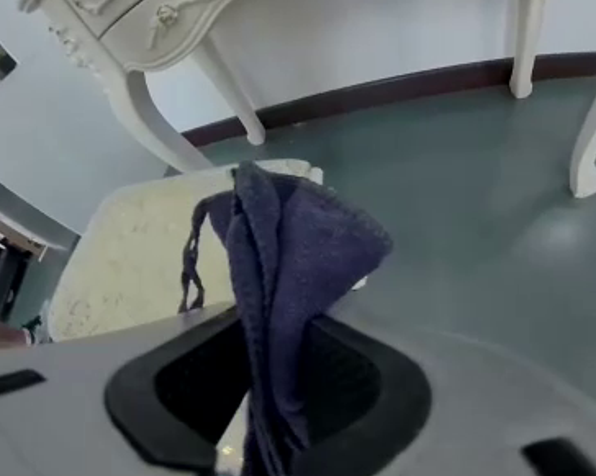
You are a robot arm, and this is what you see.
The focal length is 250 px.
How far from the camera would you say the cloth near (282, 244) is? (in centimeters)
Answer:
Its depth is about 9.5 cm.
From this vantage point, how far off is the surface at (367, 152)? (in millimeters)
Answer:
Roughly 727 mm from the viewpoint.
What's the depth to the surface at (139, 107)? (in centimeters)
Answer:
About 35.5 cm from the camera.
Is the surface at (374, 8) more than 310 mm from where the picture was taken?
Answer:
Yes
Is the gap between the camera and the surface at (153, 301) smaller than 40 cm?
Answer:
Yes
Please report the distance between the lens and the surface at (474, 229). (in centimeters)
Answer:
About 55.0 cm from the camera.
